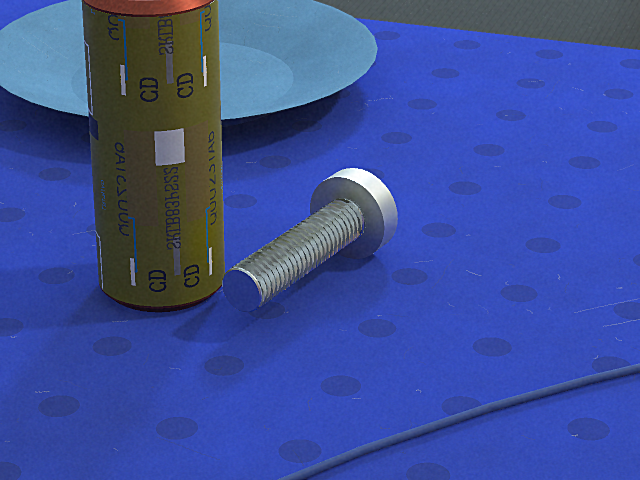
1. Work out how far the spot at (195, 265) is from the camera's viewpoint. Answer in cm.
72.5 centimeters
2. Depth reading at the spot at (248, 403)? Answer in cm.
67.0 centimeters
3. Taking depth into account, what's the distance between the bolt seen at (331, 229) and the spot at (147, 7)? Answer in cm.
13.1 centimeters
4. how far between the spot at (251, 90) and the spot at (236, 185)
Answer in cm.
11.2 centimeters
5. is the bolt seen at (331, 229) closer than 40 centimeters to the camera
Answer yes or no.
No
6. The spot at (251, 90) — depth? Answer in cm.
94.5 centimeters
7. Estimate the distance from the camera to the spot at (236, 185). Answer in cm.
84.6 centimeters
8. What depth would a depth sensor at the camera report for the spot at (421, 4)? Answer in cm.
354.0 centimeters
